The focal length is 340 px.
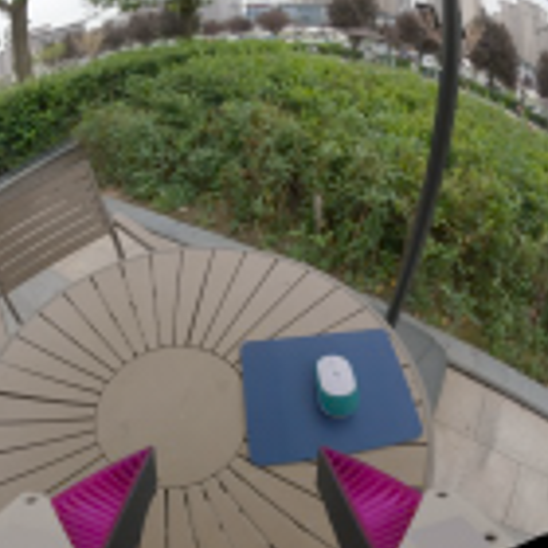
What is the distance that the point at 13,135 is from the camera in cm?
224.1

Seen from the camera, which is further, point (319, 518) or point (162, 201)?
point (162, 201)

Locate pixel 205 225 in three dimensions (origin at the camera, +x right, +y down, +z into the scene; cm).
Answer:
(-43.0, -32.1, 215.3)

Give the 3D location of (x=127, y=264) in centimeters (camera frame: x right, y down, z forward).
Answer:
(-31.9, -2.9, 70.6)

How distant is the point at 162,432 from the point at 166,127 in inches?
90.36

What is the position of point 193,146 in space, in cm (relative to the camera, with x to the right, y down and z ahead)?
(-53.3, -90.5, 223.9)

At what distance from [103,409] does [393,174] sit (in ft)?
4.84

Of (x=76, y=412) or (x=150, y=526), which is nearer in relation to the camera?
(x=150, y=526)

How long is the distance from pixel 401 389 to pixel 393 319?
694 mm

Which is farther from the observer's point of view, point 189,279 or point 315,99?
point 315,99

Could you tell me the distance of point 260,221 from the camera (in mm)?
1966

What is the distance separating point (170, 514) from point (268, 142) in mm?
1847

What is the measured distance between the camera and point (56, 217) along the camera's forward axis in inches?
37.61

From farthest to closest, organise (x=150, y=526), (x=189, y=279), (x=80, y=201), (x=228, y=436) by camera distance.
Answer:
1. (x=80, y=201)
2. (x=189, y=279)
3. (x=228, y=436)
4. (x=150, y=526)

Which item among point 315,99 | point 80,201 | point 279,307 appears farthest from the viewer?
point 315,99

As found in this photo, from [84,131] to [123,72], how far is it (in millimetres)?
1113

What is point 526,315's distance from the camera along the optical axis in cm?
138.3

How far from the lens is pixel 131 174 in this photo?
7.413ft

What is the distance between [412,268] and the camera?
97.8 centimetres

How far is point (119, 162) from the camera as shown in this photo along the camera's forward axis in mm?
2314

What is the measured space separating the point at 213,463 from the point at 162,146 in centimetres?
227.1

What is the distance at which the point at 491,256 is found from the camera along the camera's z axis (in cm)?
143.9

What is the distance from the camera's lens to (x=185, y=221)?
2.19 m
